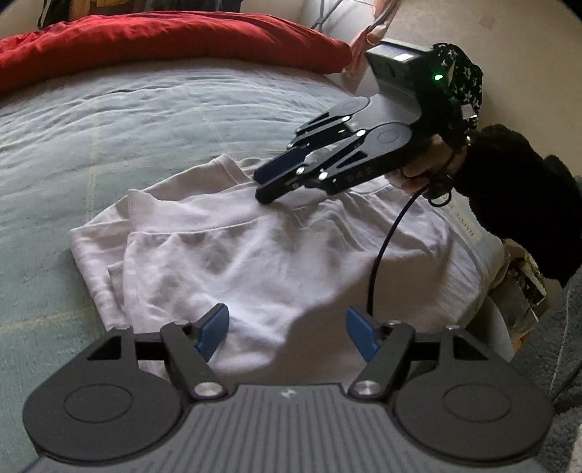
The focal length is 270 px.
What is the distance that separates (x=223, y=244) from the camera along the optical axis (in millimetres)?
210

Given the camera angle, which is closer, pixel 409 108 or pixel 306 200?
pixel 409 108

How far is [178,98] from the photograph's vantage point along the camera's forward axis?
1.210 ft

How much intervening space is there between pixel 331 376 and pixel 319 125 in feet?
0.729

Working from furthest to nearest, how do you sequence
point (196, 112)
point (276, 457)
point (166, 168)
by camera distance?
point (196, 112)
point (166, 168)
point (276, 457)

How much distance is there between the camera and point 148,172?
23.9 centimetres

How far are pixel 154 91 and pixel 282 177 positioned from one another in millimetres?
333

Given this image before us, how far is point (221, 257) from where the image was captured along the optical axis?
8.08 inches

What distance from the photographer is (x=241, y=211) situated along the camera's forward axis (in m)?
0.237

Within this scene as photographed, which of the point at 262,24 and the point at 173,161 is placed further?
the point at 262,24

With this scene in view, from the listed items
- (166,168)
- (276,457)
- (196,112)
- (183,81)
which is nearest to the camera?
(276,457)

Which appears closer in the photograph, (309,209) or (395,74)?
(395,74)

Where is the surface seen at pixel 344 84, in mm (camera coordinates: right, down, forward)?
(444, -1271, 1851)

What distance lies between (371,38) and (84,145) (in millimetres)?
2042

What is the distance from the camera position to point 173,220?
20.1cm

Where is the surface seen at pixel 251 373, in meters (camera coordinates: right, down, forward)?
(-0.022, 0.076, 0.147)

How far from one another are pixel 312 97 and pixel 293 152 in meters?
0.430

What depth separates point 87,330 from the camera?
0.437 feet

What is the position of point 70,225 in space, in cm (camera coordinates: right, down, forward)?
(-18.2, -1.6, 17.3)

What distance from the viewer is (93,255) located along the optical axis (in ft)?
0.511

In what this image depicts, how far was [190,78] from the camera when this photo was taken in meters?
0.445

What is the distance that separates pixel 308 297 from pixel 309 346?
0.035m

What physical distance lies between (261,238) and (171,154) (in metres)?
0.152
